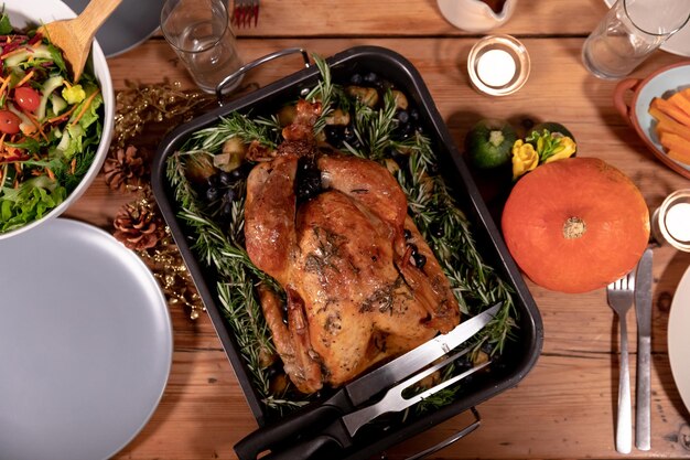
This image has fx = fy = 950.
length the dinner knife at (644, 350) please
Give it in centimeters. Around 23 centimeters.
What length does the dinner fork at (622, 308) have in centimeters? Around 20 centimeters.
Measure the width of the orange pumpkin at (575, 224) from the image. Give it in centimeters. Around 16 centimeters.
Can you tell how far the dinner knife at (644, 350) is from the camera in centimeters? Around 111 centimeters.
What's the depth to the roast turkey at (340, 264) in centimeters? Around 97 centimeters.
